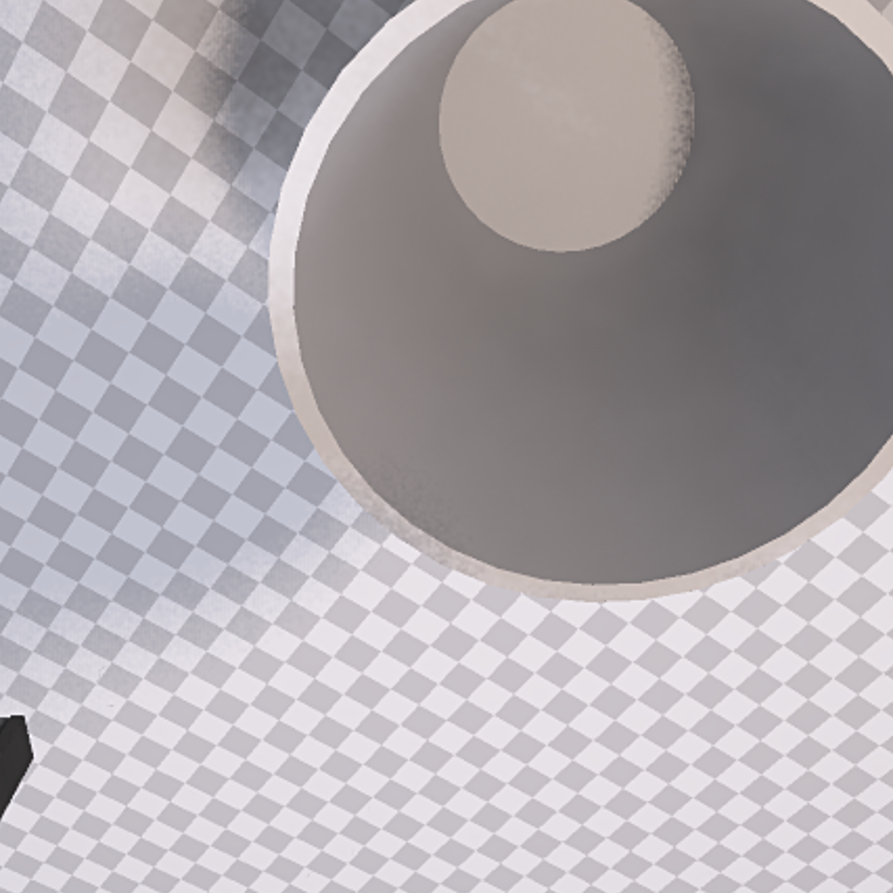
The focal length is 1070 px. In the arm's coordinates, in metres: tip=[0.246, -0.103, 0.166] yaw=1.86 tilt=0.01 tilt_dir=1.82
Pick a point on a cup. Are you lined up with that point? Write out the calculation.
Cup: pixel (622, 281)
Where the gripper would land: (481, 328)
Error right in the picture ~ 0.028 m
Error up in the picture ~ 0.021 m
Picture right, in the arm's axes = (cos(yaw), sin(yaw)) = (cos(1.86), sin(1.86)) = (-0.285, 0.958)
Picture up, in the arm's axes = (-sin(yaw), cos(yaw)) = (-0.958, -0.285)
Move = error right * picture right + error up * picture up = 0.028 * (-0.285, 0.958) + 0.021 * (-0.958, -0.285) = (-0.028, 0.021) m
Goal = tip + move = (0.246, -0.103) + (-0.028, 0.021) = (0.218, -0.082) m
Distance to move = sqrt((-0.028)**2 + 0.021**2) = 0.035 m
Lined up (within 0.02 m)? 0.035 >= 0.02, so no
